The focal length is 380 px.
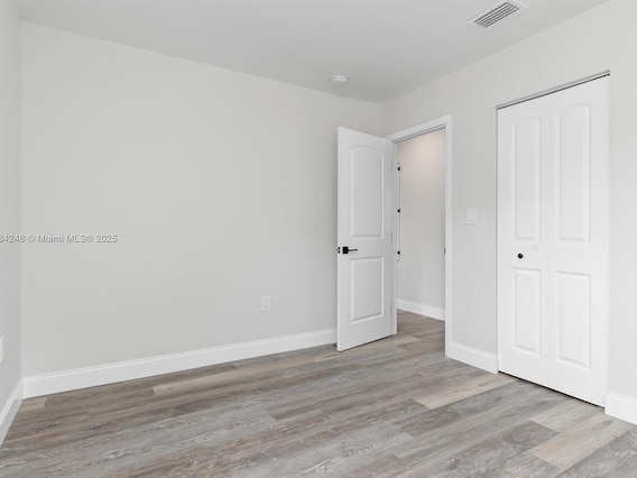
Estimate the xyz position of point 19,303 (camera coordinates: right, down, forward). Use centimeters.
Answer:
(-193, 42, 256)

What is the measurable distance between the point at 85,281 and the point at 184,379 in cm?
100

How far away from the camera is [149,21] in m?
2.55

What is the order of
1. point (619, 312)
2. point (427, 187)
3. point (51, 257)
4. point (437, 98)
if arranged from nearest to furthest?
1. point (619, 312)
2. point (51, 257)
3. point (437, 98)
4. point (427, 187)

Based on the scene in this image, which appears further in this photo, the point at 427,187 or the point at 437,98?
the point at 427,187

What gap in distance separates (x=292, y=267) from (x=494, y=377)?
6.28 feet

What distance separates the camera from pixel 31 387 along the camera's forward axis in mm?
2605

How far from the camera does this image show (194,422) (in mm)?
2232

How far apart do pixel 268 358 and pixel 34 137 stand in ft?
7.77

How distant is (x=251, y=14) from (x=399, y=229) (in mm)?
3646

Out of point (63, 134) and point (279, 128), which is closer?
point (63, 134)

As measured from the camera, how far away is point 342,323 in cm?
355

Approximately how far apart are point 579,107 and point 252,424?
2.81 m

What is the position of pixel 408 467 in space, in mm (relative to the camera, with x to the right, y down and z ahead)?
(416, 1048, 1752)

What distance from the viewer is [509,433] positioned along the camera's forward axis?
2.04 meters

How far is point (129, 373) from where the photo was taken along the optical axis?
290 centimetres

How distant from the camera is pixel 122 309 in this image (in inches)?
114

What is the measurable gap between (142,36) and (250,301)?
2173 mm

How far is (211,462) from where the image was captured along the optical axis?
5.99 ft

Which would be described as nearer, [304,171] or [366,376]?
[366,376]

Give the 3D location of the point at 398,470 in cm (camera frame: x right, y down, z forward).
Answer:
(36, 105, 173)

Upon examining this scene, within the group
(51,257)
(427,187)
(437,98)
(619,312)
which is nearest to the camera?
(619,312)

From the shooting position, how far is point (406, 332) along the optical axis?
414 centimetres
